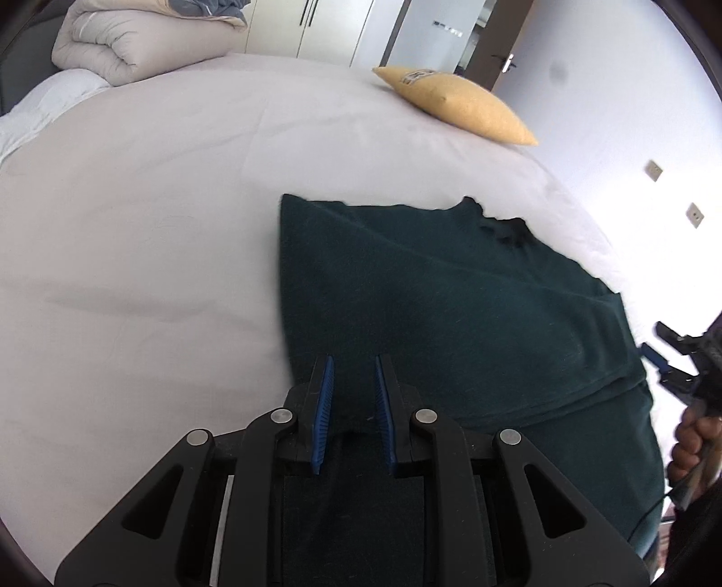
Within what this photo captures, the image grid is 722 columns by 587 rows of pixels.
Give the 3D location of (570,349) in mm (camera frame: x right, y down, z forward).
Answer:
(198, 50, 197)

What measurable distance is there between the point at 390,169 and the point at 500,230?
0.18 m

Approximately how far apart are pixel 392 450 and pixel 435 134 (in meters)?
0.68

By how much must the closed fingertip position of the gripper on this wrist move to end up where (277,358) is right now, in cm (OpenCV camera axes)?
(-4.7, 0.5, 3.4)

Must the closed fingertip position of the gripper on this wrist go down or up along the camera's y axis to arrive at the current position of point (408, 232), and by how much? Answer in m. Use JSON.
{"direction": "up", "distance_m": 0.088}

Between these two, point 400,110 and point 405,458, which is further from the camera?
point 400,110

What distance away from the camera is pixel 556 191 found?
633 mm

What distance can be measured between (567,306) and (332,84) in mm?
841

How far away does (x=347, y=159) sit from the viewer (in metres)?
0.36

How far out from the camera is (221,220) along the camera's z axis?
8.82 inches

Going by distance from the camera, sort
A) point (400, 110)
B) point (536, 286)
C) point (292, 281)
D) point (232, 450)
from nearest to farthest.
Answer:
point (232, 450) → point (292, 281) → point (536, 286) → point (400, 110)

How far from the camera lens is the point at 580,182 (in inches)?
50.02

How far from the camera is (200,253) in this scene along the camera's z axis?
19.6 cm

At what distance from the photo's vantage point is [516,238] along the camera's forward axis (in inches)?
12.01

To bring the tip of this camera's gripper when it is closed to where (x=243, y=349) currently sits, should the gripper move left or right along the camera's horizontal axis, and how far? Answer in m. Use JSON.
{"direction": "left", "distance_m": 0.068}

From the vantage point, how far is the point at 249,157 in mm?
303

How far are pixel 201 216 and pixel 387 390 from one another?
0.735 ft

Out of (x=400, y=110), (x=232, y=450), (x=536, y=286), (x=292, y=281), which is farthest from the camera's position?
(x=400, y=110)

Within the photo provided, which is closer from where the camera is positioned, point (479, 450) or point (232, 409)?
point (479, 450)

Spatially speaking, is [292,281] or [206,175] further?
[206,175]

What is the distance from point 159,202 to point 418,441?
0.946 feet

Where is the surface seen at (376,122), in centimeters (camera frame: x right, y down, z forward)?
(4.8, -36.7, 51.7)

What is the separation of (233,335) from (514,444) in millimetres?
162

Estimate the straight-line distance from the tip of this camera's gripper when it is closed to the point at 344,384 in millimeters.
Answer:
12

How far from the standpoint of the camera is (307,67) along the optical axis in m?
0.86

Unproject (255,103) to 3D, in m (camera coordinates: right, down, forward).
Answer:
(-0.196, -0.379, 0.438)

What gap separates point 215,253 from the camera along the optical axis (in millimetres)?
200
